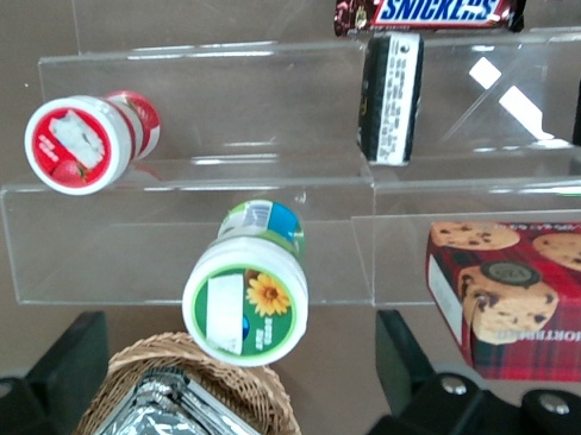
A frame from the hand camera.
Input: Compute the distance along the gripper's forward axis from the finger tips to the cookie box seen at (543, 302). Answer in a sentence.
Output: Along where the gripper points, the separation between its tips and the cookie box seen at (543, 302) is 3.1 centimeters.
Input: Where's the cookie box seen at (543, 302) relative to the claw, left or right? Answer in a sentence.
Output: The side of the gripper that the cookie box seen at (543, 302) is on is the right.
